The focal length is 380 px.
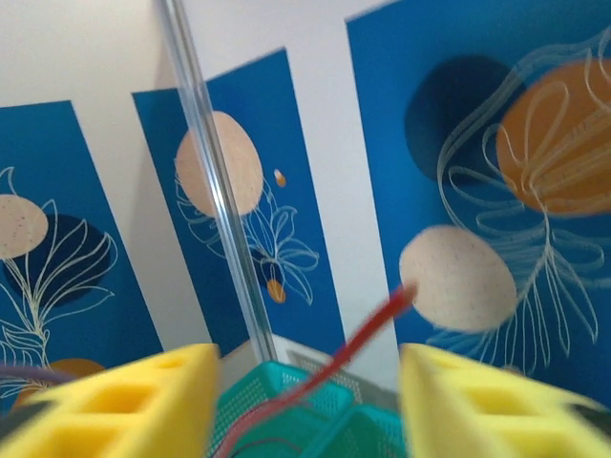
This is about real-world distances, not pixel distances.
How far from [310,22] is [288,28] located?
0.05 metres

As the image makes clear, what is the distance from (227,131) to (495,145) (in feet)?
1.75

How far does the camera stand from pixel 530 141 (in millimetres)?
418

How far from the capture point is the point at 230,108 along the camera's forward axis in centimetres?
76.1

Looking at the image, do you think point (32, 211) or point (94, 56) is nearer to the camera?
point (32, 211)

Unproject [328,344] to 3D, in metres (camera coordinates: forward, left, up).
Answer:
(0.808, -0.055, -0.250)

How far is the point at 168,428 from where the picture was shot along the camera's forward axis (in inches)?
2.50

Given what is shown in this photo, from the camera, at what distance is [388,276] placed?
2.059 feet

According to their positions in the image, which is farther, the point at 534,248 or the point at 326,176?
the point at 326,176

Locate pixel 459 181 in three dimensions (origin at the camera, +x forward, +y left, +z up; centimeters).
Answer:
(49.0, -20.4, 6.2)

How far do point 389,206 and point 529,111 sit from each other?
0.23 meters

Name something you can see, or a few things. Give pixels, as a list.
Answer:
- red cable (363, 329)

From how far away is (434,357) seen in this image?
0.08 metres

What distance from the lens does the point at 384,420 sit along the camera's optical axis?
65.5 centimetres

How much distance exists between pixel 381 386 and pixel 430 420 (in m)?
0.73

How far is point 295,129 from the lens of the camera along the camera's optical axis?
0.66m

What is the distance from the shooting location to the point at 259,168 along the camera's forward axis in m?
0.77

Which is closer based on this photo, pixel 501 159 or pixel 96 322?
pixel 501 159
